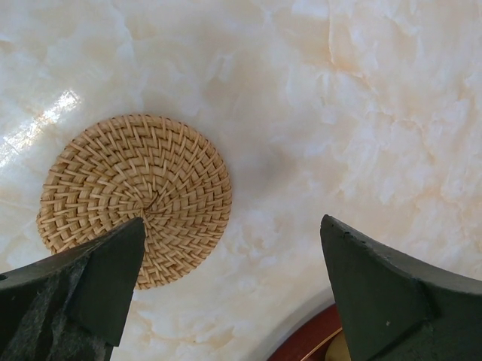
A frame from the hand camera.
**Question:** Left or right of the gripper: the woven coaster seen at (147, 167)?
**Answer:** left

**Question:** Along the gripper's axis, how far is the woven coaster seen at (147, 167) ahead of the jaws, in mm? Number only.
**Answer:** 23

